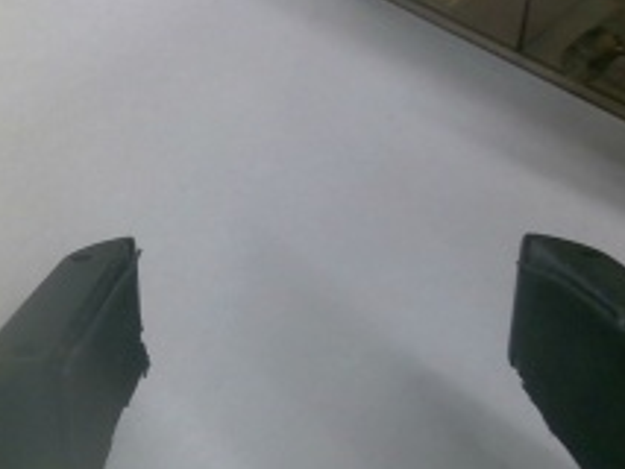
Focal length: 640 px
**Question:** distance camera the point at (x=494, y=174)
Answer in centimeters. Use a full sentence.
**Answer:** The camera sees the point at (x=494, y=174) at a depth of 16.6 cm.

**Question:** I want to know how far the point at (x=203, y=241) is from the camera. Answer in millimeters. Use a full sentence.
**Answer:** The point at (x=203, y=241) lies at roughly 166 mm from the camera.

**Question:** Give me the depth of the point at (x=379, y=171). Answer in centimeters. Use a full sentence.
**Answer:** The distance from the camera to the point at (x=379, y=171) is 17.1 cm.

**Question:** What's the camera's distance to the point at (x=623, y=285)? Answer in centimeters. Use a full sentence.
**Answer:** Seen from the camera, the point at (x=623, y=285) lies at a depth of 8.2 cm.

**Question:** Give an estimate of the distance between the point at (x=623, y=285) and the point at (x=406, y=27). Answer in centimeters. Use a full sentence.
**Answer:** The distance separating the point at (x=623, y=285) and the point at (x=406, y=27) is roughly 13.9 cm.

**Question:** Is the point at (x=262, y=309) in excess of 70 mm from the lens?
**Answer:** Yes.

